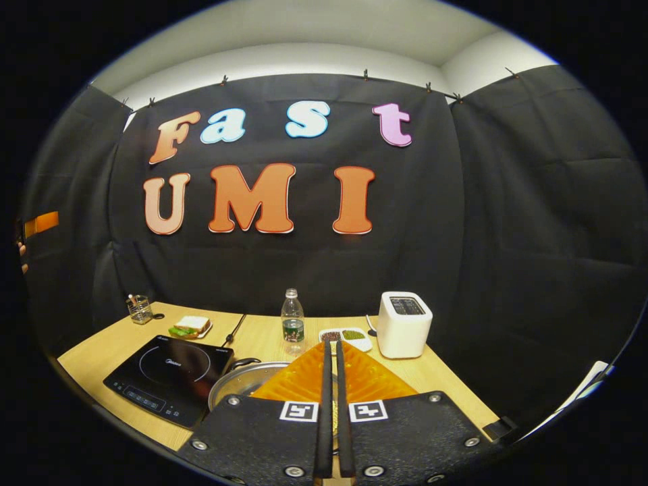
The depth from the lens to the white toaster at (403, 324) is 46.8 cm.
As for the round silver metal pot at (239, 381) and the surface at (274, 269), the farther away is the surface at (274, 269).
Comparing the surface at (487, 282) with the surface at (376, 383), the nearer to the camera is the surface at (376, 383).
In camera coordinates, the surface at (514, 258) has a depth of 57.7 cm.
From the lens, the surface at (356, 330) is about 63.9 cm away.
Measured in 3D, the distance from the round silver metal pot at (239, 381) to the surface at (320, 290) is 55.2 cm.
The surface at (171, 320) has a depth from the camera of 60.0 cm.
